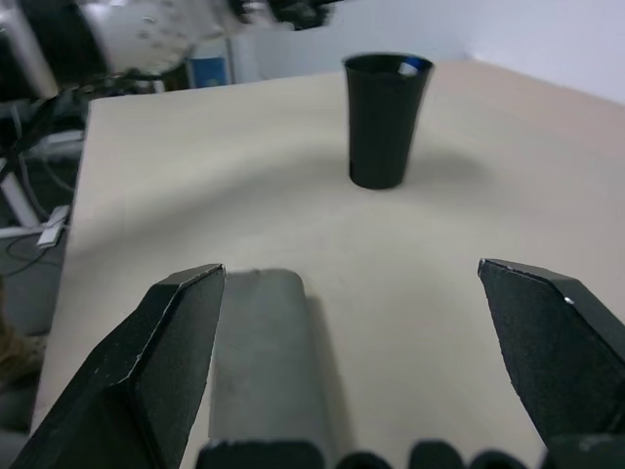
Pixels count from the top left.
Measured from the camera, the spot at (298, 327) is two hundred twenty-one millimetres away.
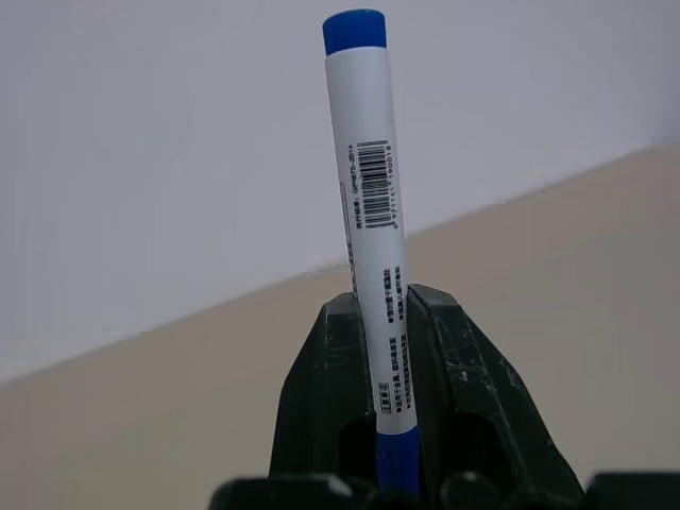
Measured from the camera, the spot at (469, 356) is sixty-eight millimetres away.
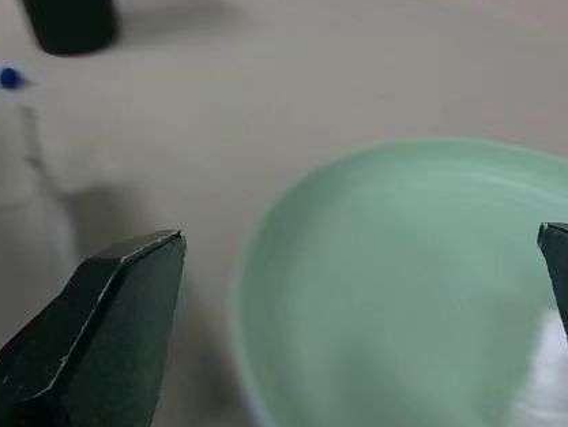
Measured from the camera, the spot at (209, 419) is one hundred seventy-four millimetres away.
